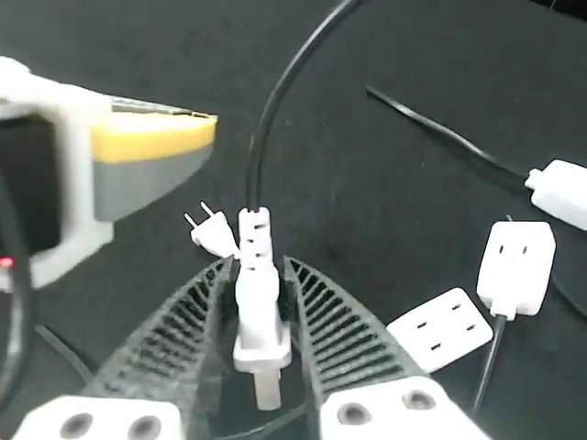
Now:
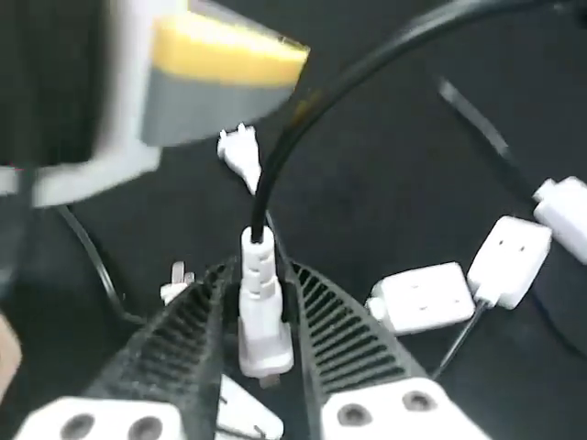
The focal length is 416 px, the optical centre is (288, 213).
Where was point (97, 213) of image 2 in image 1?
[91, 338]
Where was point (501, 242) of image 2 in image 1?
[501, 249]
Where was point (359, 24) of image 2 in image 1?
[303, 71]
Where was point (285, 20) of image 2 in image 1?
[231, 91]
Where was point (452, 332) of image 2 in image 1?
[480, 359]
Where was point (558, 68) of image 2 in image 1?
[514, 46]
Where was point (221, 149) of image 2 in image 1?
[196, 238]
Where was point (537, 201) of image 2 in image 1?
[532, 189]
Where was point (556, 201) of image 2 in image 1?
[549, 186]
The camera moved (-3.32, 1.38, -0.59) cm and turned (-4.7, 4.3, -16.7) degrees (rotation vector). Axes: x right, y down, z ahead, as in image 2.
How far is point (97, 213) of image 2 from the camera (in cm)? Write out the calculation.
In image 1: (91, 338)
Lens distortion: small
With the camera's turn undone = (91, 338) rotated by (4.7, -4.3, 16.7) degrees = (31, 239)
Disparity in x = 31 - 97 = -66 px
Pixels from centre = 31 - 288 = -257 px
Depth = (focal length * move right - pixels from centre * move ahead) / disparity = (416 * (-3.32) - (-257) * (-0.59)) / (-66) = (-1381.12 - 151.63) / (-66) = -1532.75 / (-66) = 23.2 cm
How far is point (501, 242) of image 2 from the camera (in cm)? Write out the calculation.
In image 1: (501, 249)
Lens distortion: small
With the camera's turn undone = (501, 249) rotated by (4.7, -4.3, 16.7) degrees = (448, 267)
Disparity in x = 448 - 501 = -53 px
Pixels from centre = 448 - 288 = 160 px
Depth = (focal length * move right - pixels from centre * move ahead) / disparity = (416 * (-3.32) - 160 * (-0.59)) / (-53) = (-1381.12 - (-94.4)) / (-53) = -1286.72 / (-53) = 24.3 cm
